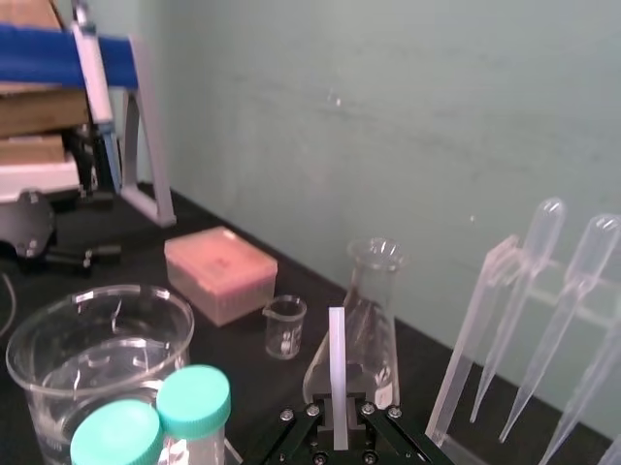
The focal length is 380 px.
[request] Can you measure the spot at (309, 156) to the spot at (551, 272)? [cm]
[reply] It comes to 70.5 cm.
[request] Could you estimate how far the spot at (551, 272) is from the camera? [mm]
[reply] It's about 205 mm away.
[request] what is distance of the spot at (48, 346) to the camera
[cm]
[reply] Roughly 22.8 cm from the viewpoint.
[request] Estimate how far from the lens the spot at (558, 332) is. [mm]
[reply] I'd say 204 mm.
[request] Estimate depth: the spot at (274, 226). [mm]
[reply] Its depth is about 1024 mm.
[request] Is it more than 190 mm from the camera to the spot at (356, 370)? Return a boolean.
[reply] True
